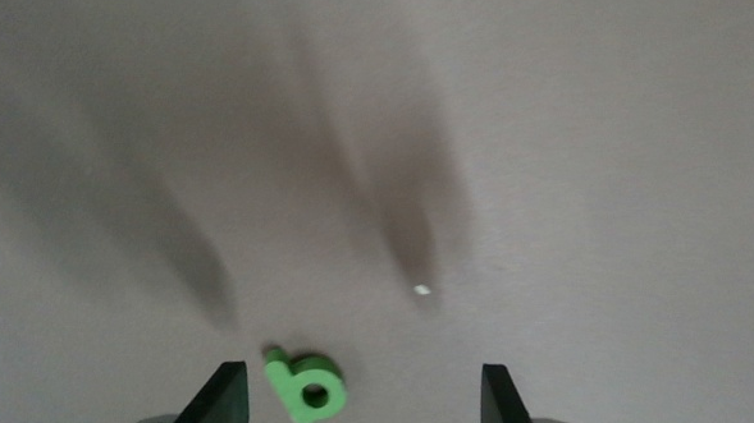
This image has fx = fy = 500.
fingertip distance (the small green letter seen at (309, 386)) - 1.4 inches
